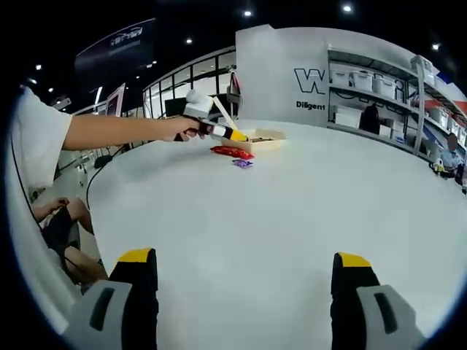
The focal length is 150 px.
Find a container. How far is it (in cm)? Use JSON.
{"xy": [252, 147], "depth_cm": 38.0}
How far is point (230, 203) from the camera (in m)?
0.218
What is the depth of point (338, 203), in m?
0.202
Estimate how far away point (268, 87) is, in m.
2.370
